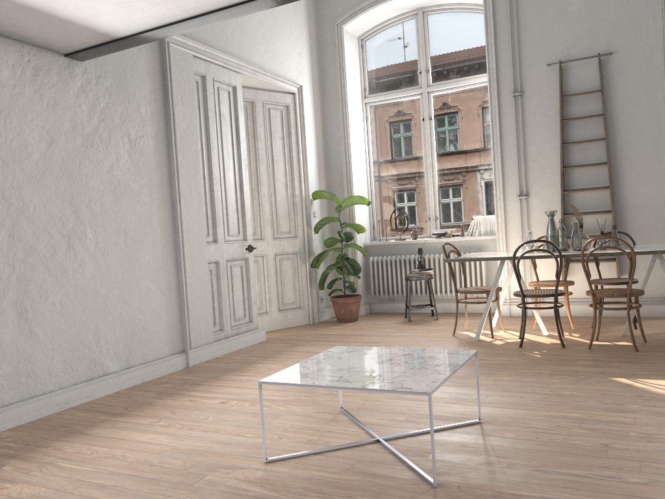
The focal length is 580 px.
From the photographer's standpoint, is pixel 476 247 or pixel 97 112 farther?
pixel 476 247

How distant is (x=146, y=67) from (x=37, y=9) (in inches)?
59.4

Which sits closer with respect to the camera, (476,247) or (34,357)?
(34,357)

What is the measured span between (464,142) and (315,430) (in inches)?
201

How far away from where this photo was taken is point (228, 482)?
2.55 metres

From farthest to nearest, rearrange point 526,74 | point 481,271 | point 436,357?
point 481,271 → point 526,74 → point 436,357

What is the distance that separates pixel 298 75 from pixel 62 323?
14.2ft

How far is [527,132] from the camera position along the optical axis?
648 cm

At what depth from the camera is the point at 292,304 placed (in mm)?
6922

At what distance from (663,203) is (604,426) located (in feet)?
12.7

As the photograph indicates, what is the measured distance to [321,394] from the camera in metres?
3.89

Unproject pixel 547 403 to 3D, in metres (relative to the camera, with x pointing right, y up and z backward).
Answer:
(1.26, -0.87, -3.37)

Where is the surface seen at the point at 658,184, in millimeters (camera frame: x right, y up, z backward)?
(3358, 717, -5938)

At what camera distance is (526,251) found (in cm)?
486

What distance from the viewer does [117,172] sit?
4461mm

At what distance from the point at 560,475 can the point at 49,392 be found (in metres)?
3.20

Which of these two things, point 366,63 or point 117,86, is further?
point 366,63

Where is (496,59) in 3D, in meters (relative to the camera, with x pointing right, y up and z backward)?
(1.88, 2.23, -6.59)

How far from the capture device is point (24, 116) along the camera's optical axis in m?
3.78

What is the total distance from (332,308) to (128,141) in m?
3.73

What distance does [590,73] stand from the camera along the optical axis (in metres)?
6.16

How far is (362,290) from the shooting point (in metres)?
7.58

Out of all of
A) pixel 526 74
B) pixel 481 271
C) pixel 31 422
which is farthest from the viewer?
pixel 481 271
